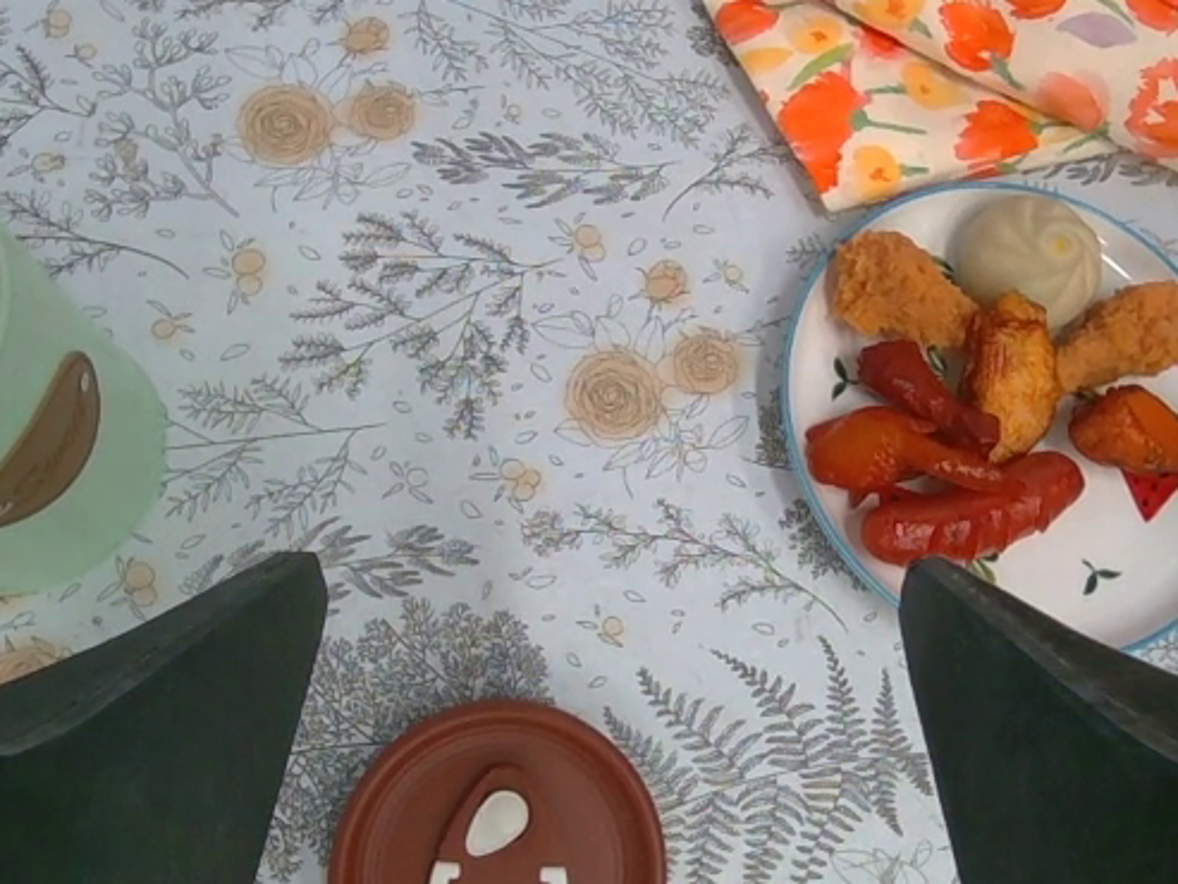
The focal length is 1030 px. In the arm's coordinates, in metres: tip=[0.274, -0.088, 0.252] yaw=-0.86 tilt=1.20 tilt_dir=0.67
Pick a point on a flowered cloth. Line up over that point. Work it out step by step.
Flowered cloth: at (1093, 1)
Going straight down, the gripper lands at: (539, 698)
Offset right in the picture: about 0.228 m
Offset up in the picture: about 0.294 m
Picture right, in the arm's axes = (cos(yaw), sin(yaw)) = (cos(-0.86), sin(-0.86)) = (0.652, -0.758)
Picture up, in the arm's axes = (-sin(yaw), cos(yaw)) = (0.758, 0.652)
Move = offset right * picture right + offset up * picture up = 0.228 * (0.652, -0.758) + 0.294 * (0.758, 0.652) = (0.372, 0.019) m
New position = tip + move = (0.274, -0.088) + (0.372, 0.019) = (0.646, -0.069) m
Distance to move = sqrt(0.372^2 + 0.019^2) = 0.372 m
Lined up before moving (within 0.02 m)? 0.372 >= 0.02, so no
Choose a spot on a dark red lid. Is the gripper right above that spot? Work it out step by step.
Dark red lid: at (498, 846)
Going straight down, the gripper lands at: (539, 698)
Offset right in the picture: about -0.013 m
Offset up in the picture: about -0.050 m
Picture right, in the arm's axes = (cos(yaw), sin(yaw)) = (cos(-0.86), sin(-0.86)) = (0.652, -0.758)
Picture up, in the arm's axes = (-sin(yaw), cos(yaw)) = (0.758, 0.652)
Move = offset right * picture right + offset up * picture up = -0.013 * (0.652, -0.758) + (-0.050) * (0.758, 0.652) = (-0.046, -0.023) m
New position = tip + move = (0.274, -0.088) + (-0.046, -0.023) = (0.228, -0.111) m
Distance to move = sqrt((-0.046)^2 + (-0.023)^2) = 0.051 m
Lined up (within 0.02 m)? 0.051 >= 0.02, so no
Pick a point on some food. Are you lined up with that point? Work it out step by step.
Food: at (1009, 369)
Going straight down, the gripper lands at: (539, 698)
Offset right in the picture: about 0.179 m
Offset up in the picture: about 0.127 m
Picture right, in the arm's axes = (cos(yaw), sin(yaw)) = (cos(-0.86), sin(-0.86)) = (0.652, -0.758)
Picture up, in the arm's axes = (-sin(yaw), cos(yaw)) = (0.758, 0.652)
Move = offset right * picture right + offset up * picture up = 0.179 * (0.652, -0.758) + 0.127 * (0.758, 0.652) = (0.213, -0.053) m
New position = tip + move = (0.274, -0.088) + (0.213, -0.053) = (0.487, -0.141) m
Distance to move = sqrt(0.213^2 + (-0.053)^2) = 0.219 m
Lined up (within 0.02 m)? 0.219 >= 0.02, so no
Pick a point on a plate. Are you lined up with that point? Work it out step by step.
Plate: at (1167, 576)
Going straight down, the gripper lands at: (539, 698)
Offset right in the picture: about 0.251 m
Offset up in the picture: about 0.051 m
Picture right, in the arm's axes = (cos(yaw), sin(yaw)) = (cos(-0.86), sin(-0.86)) = (0.652, -0.758)
Picture up, in the arm's axes = (-sin(yaw), cos(yaw)) = (0.758, 0.652)
Move = offset right * picture right + offset up * picture up = 0.251 * (0.652, -0.758) + 0.051 * (0.758, 0.652) = (0.202, -0.157) m
New position = tip + move = (0.274, -0.088) + (0.202, -0.157) = (0.476, -0.245) m
Distance to move = sqrt(0.202^2 + (-0.157)^2) = 0.256 m
Lined up (within 0.02 m)? 0.256 >= 0.02, so no
